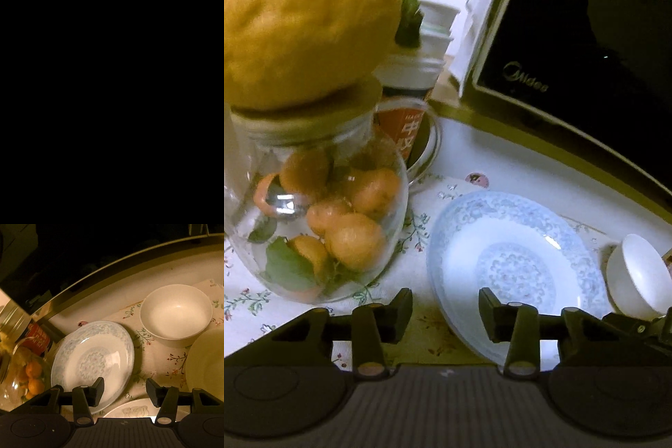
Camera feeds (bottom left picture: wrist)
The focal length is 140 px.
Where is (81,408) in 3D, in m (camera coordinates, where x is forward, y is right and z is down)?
(0.064, -0.017, 0.037)

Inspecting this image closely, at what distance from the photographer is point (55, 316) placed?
0.33 m

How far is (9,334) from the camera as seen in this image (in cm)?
24.6

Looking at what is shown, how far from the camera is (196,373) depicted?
13.7 cm

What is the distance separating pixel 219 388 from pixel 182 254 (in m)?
0.25

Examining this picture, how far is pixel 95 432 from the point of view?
0.149 ft

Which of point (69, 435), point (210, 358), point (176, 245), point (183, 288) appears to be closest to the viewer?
point (69, 435)

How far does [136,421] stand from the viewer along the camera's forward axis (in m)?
0.05

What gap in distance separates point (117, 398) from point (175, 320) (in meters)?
0.16

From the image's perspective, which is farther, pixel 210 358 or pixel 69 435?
pixel 210 358

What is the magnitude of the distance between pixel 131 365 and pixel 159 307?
0.11 metres

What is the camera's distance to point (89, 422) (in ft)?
0.17

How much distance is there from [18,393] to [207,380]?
38.4 centimetres

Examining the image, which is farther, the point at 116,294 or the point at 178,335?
the point at 116,294

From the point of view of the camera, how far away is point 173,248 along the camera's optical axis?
220mm

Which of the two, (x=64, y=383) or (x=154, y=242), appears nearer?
(x=154, y=242)

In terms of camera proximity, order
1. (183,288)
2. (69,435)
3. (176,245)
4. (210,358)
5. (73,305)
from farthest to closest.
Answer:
(73,305) > (176,245) > (183,288) > (210,358) > (69,435)

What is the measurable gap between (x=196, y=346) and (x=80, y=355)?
221 millimetres

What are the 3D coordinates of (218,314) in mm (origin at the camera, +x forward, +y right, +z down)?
(186, 187, -44)

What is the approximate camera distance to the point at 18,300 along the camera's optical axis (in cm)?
22.0

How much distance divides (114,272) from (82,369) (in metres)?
0.20

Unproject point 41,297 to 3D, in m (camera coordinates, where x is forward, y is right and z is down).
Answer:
(0.228, -0.134, -0.075)

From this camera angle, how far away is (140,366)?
21.2 centimetres
